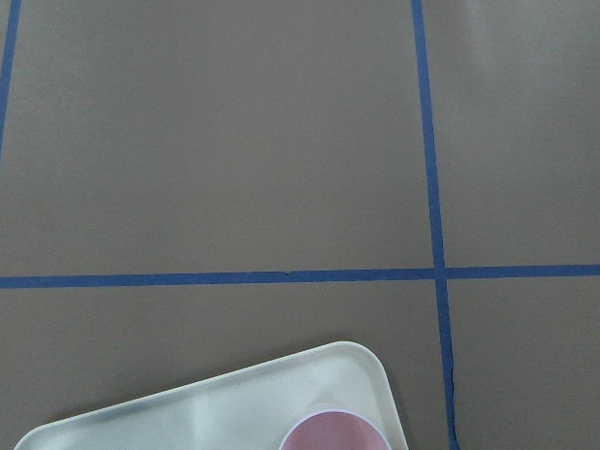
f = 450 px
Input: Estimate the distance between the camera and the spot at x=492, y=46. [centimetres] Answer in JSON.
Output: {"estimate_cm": 43.8}
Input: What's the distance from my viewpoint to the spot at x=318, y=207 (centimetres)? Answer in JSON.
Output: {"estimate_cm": 40.3}
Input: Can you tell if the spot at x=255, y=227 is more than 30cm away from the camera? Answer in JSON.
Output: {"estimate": true}
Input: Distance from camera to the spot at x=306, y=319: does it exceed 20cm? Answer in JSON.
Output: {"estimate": true}
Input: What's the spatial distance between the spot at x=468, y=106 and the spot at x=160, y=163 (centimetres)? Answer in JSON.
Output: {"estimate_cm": 29.1}
